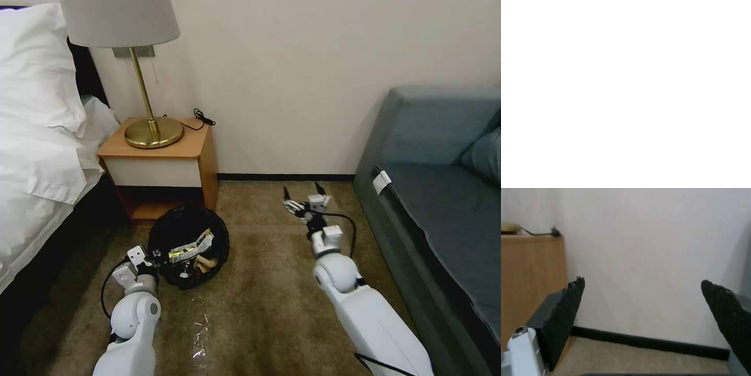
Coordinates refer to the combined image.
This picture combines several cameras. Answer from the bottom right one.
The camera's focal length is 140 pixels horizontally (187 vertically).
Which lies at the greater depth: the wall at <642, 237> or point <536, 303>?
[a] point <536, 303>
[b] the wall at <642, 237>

[b] the wall at <642, 237>

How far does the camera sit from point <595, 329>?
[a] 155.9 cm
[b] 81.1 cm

[b] 81.1 cm

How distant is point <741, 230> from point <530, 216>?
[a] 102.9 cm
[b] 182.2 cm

[a] 102.9 cm

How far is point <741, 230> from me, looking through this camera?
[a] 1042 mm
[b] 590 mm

[b] 590 mm

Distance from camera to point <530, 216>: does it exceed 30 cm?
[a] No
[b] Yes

[b] Yes

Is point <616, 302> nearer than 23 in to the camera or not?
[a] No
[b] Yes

[a] No

